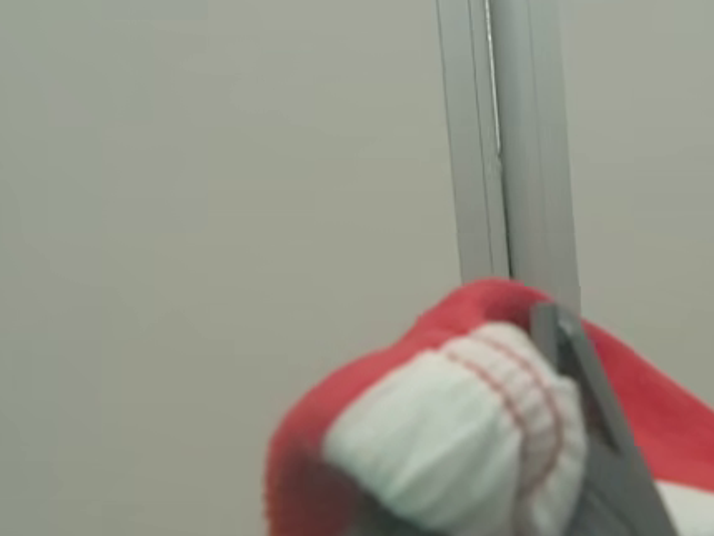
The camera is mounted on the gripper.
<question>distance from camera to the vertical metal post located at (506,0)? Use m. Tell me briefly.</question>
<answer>In camera coordinates, the vertical metal post located at (506,0) has a depth of 0.437 m.</answer>
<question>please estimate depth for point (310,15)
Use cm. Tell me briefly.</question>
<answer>The range from the camera to point (310,15) is 41.1 cm.</answer>
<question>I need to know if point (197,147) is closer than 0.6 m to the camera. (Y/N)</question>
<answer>Y</answer>
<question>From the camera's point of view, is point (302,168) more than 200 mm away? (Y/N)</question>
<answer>Y</answer>
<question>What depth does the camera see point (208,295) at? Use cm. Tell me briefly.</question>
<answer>Point (208,295) is at a depth of 39.7 cm.</answer>
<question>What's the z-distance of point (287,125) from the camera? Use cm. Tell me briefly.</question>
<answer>The z-distance from the camera to point (287,125) is 40.7 cm.</answer>
